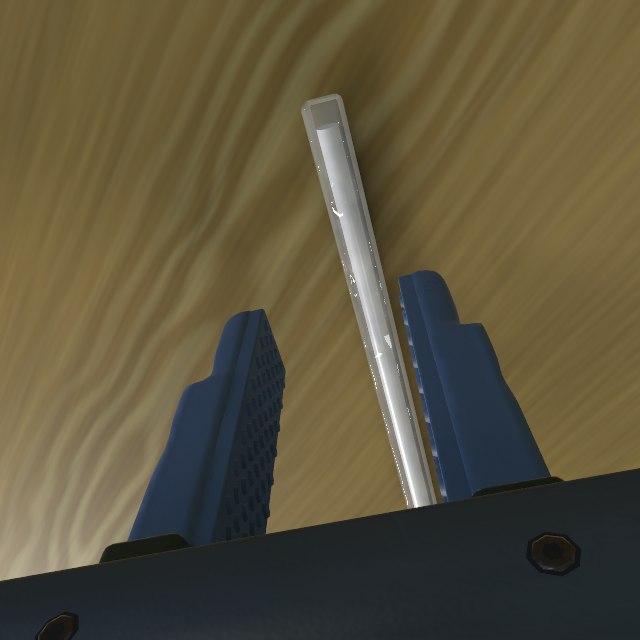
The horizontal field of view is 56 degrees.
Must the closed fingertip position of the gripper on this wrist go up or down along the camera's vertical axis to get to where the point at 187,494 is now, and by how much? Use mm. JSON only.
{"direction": "down", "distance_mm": 26}

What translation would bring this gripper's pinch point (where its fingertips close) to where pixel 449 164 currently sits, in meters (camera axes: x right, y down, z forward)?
(0.031, -0.044, 0.014)

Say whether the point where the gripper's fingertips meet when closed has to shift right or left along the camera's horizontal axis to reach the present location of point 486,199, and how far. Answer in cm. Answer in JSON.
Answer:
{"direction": "right", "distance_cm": 4.2}

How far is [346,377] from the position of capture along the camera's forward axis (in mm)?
207

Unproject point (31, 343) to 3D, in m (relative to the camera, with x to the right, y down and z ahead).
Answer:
(-0.104, 0.008, 0.217)

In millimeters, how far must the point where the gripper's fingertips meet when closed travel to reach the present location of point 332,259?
38

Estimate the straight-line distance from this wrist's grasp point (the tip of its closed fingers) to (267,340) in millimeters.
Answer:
20

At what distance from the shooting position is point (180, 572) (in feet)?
0.21

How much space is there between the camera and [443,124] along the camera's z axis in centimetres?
16.1

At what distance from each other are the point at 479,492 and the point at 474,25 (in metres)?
0.12

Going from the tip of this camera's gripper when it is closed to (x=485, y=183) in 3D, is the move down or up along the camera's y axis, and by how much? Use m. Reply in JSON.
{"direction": "up", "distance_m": 0.039}

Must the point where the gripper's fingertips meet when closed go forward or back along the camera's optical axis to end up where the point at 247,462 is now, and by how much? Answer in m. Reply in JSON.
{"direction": "back", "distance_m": 0.045}

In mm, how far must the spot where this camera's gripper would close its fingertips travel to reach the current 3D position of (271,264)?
45

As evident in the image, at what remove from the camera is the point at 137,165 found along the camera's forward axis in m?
0.18

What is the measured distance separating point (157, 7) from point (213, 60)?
0.02 meters

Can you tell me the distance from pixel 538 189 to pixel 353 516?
0.14 metres

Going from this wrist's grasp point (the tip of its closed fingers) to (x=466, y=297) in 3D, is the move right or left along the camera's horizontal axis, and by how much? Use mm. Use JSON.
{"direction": "right", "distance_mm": 40}

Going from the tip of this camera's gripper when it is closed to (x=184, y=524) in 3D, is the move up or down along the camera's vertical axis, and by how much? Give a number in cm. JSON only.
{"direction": "down", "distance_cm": 2.9}

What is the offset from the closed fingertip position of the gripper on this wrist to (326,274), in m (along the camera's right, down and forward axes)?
(-0.003, -0.016, 0.035)

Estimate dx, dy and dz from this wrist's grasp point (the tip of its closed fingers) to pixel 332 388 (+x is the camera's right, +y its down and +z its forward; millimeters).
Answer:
(-1, 22, 57)
